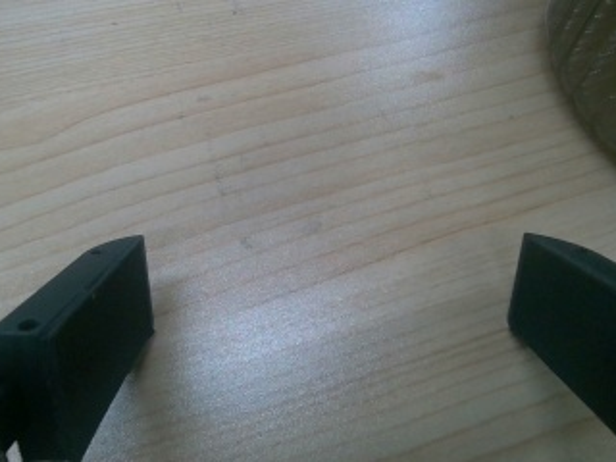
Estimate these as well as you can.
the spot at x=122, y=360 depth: 8cm
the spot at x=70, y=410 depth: 6cm
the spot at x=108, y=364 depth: 7cm
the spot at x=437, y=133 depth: 13cm
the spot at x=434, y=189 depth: 13cm
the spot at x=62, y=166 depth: 12cm
